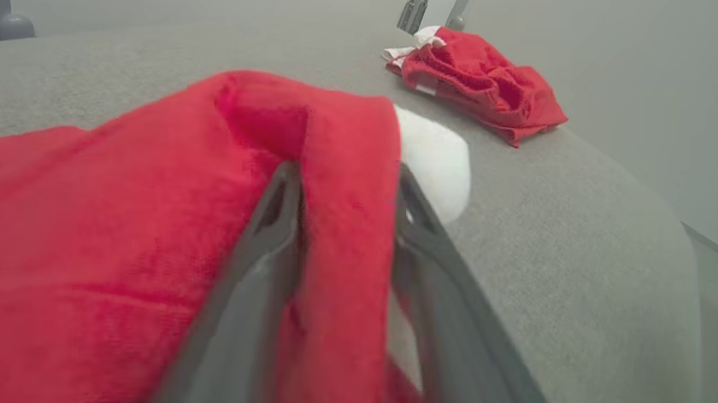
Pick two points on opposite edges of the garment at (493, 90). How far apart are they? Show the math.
Actual size ~ 16.0 cm
Opposite edges: (416, 46), (556, 125)
Size in pixels = sqrt((556 - 416)**2 + (125 - 46)**2) = 161 px
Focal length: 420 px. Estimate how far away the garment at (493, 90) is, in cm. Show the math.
Distance = focal length * actual size / size in pixels = 420 * 16.0 / 161 = 41.7 cm
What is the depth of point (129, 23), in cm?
64.5
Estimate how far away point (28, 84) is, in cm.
24.8
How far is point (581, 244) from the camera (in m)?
0.300
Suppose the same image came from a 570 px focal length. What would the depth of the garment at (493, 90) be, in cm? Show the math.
Distance = focal length * actual size / size in pixels = 570 * 16.0 / 161 = 56.6 cm
